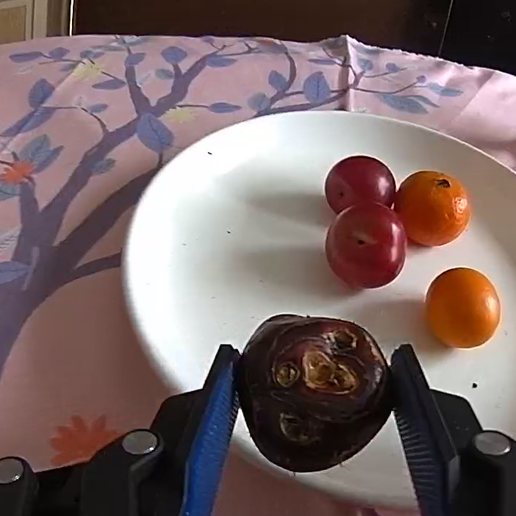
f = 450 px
The white plate at column 224, row 245 is where the dark brown fruit at column 314, row 394 needs to go. Does it have to move closer to the camera or farther from the camera? farther
The white plate at column 224, row 245 is where the dark brown fruit at column 314, row 394 has to end up. Which way does it move, left or right? left
Which vertical direction in the frame gets the white plate at column 224, row 245 over to the dark brown fruit at column 314, row 394? down
Compared with 2 centimeters, is the dark brown fruit at column 314, row 394 wider? Write 1 for yes and 0 for no. 1
